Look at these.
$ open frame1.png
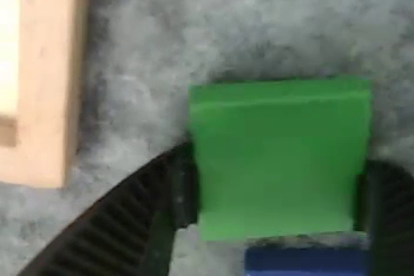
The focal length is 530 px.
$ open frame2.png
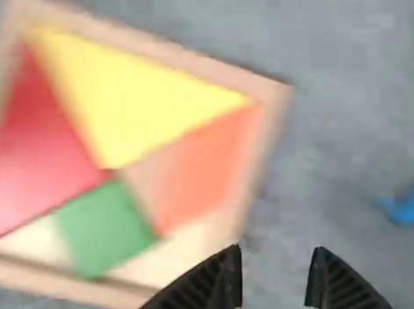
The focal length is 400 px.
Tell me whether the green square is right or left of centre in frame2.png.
left
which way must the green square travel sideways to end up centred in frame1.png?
left
